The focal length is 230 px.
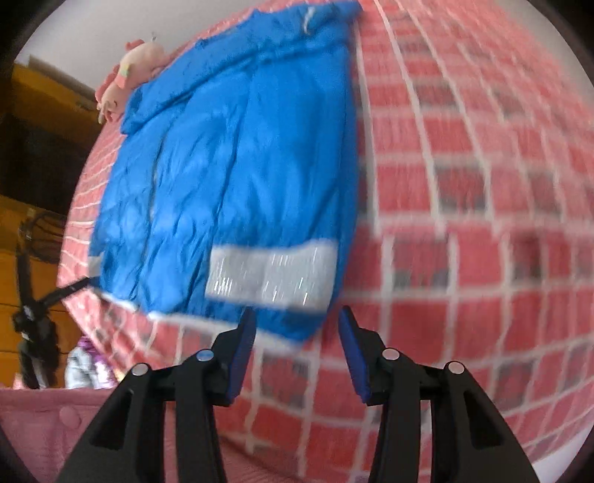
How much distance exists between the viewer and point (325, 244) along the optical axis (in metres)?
0.137

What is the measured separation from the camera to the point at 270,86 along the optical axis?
0.610 ft

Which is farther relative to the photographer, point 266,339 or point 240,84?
point 240,84

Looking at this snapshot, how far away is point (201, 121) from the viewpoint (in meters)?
0.208

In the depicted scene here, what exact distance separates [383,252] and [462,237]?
5.9 centimetres

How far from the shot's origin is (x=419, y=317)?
130 millimetres

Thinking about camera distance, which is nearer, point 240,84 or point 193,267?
point 193,267

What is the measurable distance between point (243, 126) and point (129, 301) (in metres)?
0.229

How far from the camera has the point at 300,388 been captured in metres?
0.150

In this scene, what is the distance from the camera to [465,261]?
122 millimetres

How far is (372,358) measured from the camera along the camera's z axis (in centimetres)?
7.4

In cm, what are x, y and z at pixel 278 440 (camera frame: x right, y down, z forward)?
(-1.6, 16.0, 14.4)

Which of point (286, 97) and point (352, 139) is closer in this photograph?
point (352, 139)

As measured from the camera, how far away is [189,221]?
184 millimetres

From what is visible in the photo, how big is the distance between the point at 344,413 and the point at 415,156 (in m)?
0.199

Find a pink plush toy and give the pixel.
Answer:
(126,78)

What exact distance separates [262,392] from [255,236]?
0.126 meters

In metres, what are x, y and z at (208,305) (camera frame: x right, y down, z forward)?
(-0.069, 0.041, 0.164)
